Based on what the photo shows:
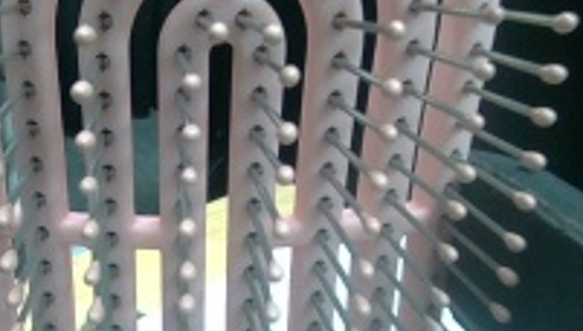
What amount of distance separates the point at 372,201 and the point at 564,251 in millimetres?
29

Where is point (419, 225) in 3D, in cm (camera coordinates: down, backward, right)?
(0.9, -10.0, 1.9)

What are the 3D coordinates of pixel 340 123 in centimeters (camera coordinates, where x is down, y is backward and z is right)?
(-0.6, -10.4, 0.7)

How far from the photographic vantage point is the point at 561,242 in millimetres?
87

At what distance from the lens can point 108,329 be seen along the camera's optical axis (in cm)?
9.6

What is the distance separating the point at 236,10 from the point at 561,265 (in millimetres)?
55

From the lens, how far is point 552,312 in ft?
0.287

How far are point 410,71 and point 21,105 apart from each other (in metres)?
0.059

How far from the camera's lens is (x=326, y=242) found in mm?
105

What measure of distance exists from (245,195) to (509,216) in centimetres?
3.8

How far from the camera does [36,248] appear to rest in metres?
0.093

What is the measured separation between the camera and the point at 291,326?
0.108m

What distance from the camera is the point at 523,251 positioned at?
0.093m

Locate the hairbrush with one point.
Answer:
(213,242)

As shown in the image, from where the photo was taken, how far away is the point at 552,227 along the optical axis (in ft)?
0.289
